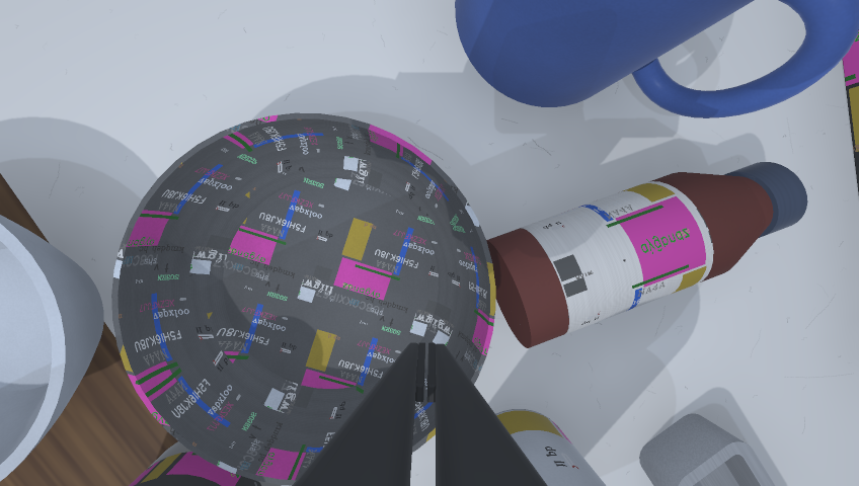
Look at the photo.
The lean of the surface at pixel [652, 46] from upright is 2 degrees.
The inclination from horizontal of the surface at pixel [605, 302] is 28 degrees.
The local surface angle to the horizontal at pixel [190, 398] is 82 degrees.
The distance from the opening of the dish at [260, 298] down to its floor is 42 mm.
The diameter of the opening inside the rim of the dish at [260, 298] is 123 mm.
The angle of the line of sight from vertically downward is 5 degrees.
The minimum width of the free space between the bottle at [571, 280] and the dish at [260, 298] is 5 mm.
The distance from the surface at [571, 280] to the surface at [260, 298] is 129 mm.
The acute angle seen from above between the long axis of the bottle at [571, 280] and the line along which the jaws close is 21 degrees.
